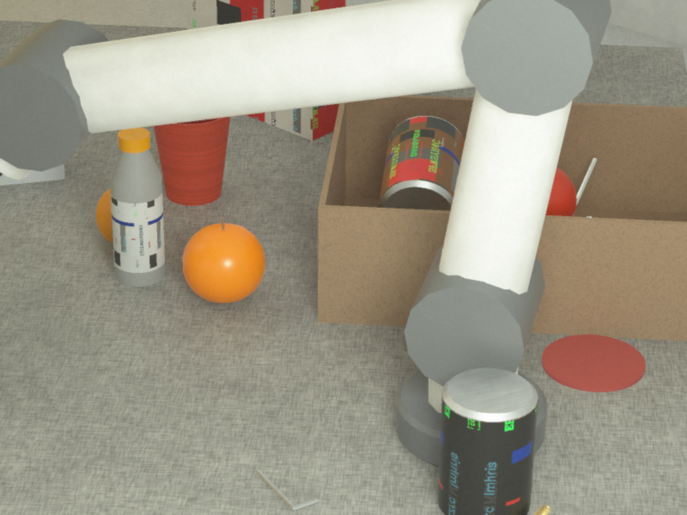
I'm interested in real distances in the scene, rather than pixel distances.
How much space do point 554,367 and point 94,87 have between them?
0.479 meters

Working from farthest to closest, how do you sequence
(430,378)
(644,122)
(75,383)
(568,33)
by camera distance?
(644,122), (75,383), (430,378), (568,33)

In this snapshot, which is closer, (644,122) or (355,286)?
(355,286)

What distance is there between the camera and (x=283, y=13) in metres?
2.086

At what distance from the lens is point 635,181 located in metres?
1.966

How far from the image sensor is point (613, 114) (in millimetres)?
1932

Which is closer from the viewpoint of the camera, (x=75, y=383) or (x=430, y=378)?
(x=430, y=378)

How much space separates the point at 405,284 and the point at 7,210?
0.465 metres

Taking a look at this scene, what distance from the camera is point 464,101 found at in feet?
6.361

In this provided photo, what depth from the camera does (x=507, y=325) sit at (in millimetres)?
1503

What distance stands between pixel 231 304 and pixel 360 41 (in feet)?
1.383

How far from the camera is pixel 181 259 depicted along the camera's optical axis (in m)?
1.885

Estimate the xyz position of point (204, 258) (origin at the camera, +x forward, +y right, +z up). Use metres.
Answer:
(1.769, -0.128, -0.001)

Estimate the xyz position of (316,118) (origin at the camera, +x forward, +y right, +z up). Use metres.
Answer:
(2.120, -0.030, 0.155)

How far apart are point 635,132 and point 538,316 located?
28.2 centimetres

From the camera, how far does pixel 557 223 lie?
1712 millimetres

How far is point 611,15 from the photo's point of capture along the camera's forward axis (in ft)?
16.233
